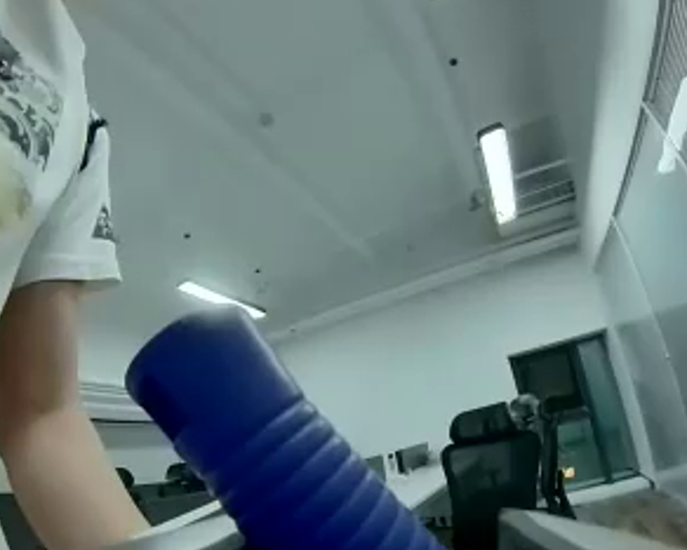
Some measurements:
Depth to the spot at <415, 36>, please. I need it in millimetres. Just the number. 2416
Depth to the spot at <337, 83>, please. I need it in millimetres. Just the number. 2705
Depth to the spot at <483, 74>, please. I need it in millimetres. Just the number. 2734
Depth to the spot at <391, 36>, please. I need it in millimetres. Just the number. 2409
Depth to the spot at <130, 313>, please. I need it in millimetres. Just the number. 4769
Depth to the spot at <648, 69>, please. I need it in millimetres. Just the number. 1241
